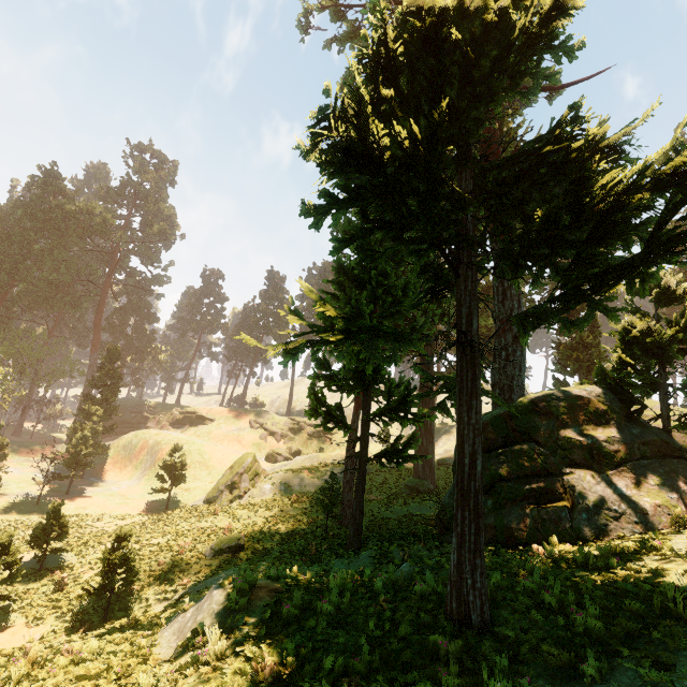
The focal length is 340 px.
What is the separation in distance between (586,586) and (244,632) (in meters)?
6.81

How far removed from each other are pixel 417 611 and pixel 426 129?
10.4 m

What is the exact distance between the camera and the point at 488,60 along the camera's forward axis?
7645 millimetres

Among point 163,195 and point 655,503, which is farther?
point 163,195

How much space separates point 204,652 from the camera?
6.46 metres

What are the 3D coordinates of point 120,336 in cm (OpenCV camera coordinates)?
(-4008, -126, 6181)

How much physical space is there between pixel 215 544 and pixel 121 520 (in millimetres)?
16593

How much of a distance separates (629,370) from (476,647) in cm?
1117

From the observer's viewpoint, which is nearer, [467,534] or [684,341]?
[467,534]

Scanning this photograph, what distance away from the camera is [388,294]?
64.3 feet

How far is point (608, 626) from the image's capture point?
5559 millimetres

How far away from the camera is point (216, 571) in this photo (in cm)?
1736

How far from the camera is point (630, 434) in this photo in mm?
12148

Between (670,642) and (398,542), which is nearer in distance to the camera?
(670,642)

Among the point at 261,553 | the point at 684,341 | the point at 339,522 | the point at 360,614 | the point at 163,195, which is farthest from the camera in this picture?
the point at 163,195

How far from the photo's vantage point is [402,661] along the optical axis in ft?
18.0

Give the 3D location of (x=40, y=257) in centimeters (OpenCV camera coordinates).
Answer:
(-4544, -1295, 5147)

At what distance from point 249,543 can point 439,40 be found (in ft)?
78.0

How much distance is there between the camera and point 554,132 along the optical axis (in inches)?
329

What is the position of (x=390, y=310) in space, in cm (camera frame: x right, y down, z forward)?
(258, -181, 1898)

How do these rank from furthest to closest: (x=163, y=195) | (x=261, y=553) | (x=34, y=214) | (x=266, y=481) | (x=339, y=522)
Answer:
1. (x=163, y=195)
2. (x=34, y=214)
3. (x=266, y=481)
4. (x=339, y=522)
5. (x=261, y=553)

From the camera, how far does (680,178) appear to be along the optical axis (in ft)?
17.9

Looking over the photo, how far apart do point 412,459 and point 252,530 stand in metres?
12.2
